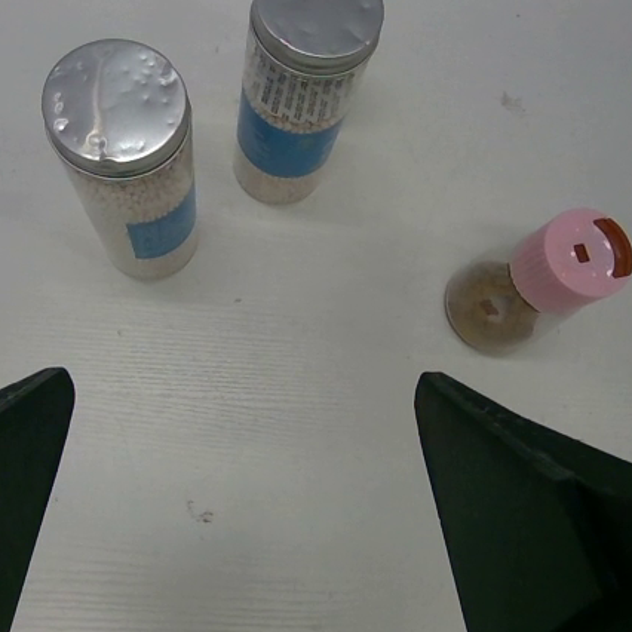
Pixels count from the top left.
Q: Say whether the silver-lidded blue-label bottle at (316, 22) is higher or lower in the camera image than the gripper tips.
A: In the camera image, the silver-lidded blue-label bottle at (316, 22) appears higher than the gripper tips.
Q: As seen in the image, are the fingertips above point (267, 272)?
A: No.
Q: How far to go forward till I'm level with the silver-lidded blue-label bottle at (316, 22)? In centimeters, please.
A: That'd be 16.8cm.
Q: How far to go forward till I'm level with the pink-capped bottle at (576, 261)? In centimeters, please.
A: That'd be 11.4cm.
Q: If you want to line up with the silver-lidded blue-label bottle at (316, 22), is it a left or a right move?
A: Easy: right.
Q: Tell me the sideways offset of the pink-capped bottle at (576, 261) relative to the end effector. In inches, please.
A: Probably 6.0in to the right.
